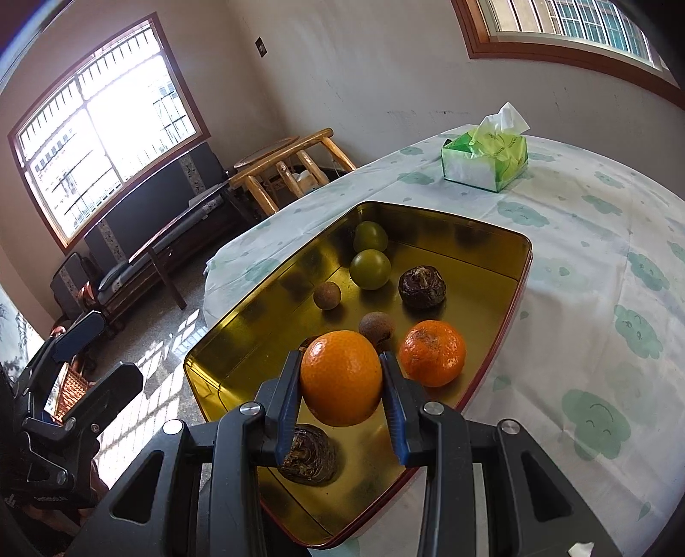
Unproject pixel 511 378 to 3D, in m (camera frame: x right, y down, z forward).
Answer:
(0.112, 0.057, 0.140)

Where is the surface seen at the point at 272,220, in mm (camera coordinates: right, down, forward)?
(-115, -118, 423)

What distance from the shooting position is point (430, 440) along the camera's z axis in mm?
69

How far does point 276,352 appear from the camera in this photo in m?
0.22

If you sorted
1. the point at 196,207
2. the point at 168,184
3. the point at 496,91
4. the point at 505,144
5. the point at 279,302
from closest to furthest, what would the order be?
1. the point at 279,302
2. the point at 505,144
3. the point at 496,91
4. the point at 196,207
5. the point at 168,184

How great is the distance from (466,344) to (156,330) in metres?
1.92

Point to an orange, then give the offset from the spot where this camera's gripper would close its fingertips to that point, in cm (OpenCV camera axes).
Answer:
(433, 354), offset (5.1, -0.1, 1.3)

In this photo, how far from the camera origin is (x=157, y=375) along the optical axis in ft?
3.85

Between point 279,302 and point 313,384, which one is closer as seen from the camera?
point 313,384

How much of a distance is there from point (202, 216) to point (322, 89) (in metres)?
1.28

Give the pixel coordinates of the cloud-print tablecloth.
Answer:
(600, 266)

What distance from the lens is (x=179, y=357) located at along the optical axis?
1224 millimetres

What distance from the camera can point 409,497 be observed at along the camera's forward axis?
11.3 centimetres

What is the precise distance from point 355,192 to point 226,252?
0.755 feet

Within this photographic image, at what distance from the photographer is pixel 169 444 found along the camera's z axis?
0.184ft

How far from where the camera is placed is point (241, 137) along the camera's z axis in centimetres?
218.3

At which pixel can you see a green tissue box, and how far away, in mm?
(486, 163), 276 mm

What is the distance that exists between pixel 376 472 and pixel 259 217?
82.32 inches

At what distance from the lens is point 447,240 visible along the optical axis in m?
0.22

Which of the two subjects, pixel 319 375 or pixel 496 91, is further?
pixel 496 91
